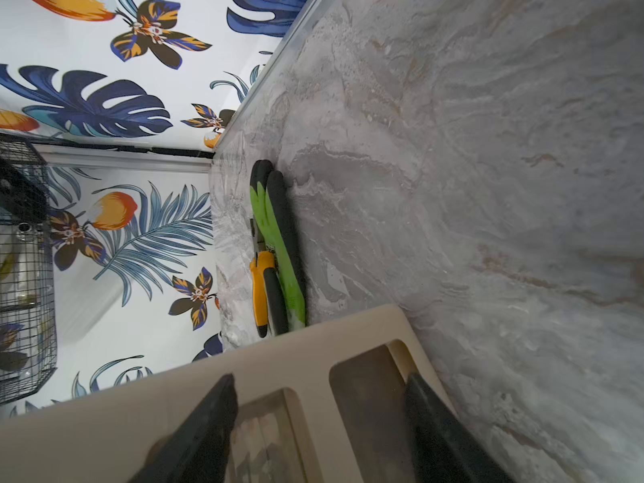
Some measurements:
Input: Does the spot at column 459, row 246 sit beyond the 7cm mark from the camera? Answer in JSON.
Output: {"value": true}
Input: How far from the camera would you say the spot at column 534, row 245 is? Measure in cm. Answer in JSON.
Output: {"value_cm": 12.1}
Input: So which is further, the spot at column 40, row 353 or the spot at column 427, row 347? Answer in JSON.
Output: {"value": "spot at column 40, row 353"}
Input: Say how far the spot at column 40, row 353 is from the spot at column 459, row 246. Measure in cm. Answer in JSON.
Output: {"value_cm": 70.2}
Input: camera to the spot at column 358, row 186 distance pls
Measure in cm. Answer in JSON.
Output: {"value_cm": 21.1}
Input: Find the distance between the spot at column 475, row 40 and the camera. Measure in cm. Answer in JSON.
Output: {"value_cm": 13.4}
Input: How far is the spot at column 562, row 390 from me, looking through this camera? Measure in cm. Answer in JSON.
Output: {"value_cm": 11.7}
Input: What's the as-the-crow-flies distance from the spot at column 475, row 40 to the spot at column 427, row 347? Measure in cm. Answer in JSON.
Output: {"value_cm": 16.1}
